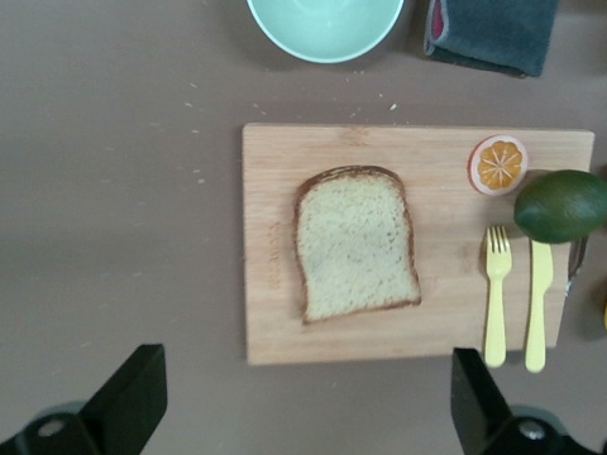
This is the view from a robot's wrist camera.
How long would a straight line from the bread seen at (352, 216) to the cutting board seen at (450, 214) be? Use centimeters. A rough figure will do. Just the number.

10

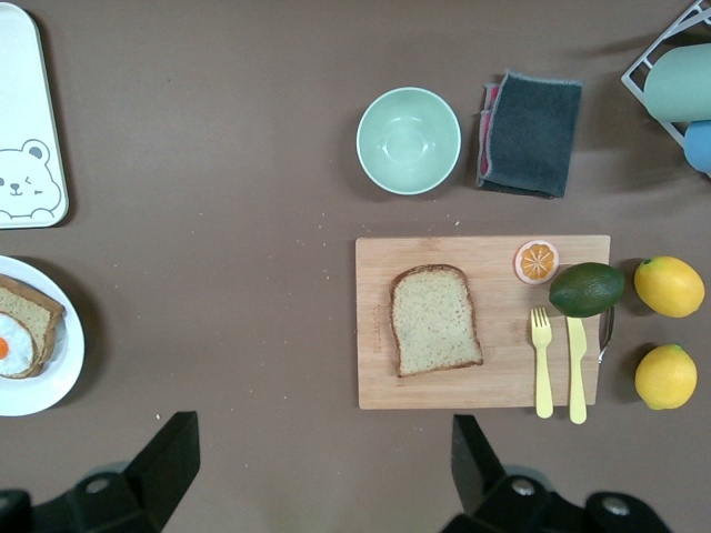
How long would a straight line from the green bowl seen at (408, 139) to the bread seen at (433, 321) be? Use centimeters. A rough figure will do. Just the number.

23

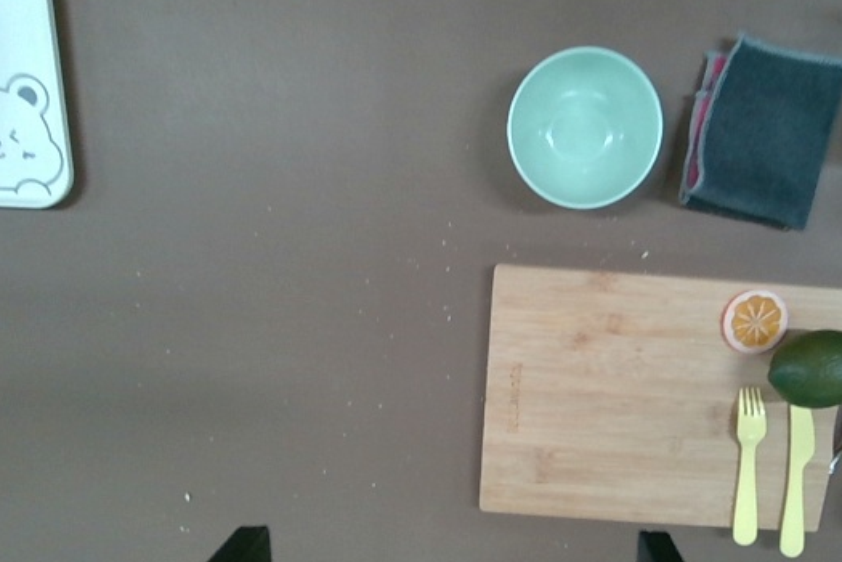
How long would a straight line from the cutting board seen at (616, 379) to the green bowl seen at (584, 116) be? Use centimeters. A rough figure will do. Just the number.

23

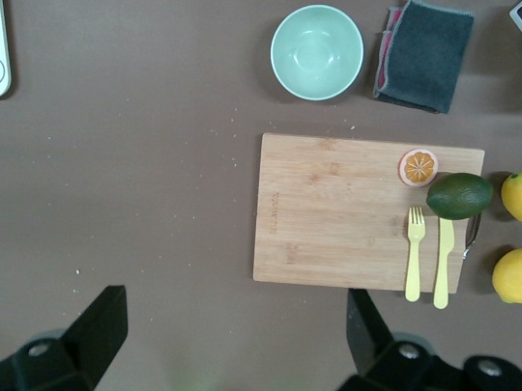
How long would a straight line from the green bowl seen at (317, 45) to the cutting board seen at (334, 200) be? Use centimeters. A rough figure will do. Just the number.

23

